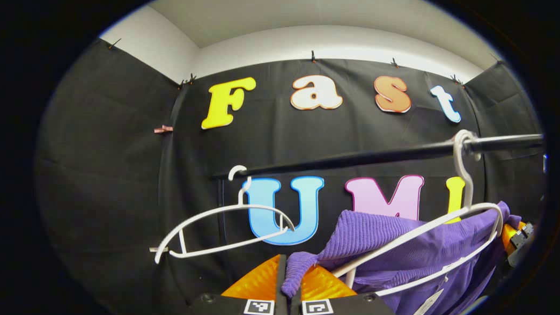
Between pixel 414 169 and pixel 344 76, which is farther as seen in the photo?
pixel 344 76

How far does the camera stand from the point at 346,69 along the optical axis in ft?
2.504

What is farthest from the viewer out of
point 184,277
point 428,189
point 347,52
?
point 347,52

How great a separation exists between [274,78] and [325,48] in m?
0.442

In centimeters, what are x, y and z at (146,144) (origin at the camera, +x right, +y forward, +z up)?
(-71.4, 71.0, 10.1)

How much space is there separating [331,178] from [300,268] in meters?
0.560

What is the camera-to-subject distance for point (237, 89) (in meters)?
0.843

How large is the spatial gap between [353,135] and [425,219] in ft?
1.698

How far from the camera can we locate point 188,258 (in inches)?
26.68

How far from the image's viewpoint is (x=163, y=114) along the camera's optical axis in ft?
2.720

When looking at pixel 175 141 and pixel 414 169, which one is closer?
pixel 414 169

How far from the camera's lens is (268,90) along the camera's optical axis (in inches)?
31.76

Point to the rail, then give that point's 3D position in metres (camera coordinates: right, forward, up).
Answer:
(364, 158), at (0.096, 0.180, 0.001)

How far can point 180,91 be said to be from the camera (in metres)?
0.953

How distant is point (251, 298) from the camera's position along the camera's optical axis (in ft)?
0.198

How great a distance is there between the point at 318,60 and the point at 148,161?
1.107 meters

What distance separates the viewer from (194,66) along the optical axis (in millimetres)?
1109

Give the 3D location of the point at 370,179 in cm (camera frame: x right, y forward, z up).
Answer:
(34.2, 57.7, -8.8)

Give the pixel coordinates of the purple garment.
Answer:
(418, 246)
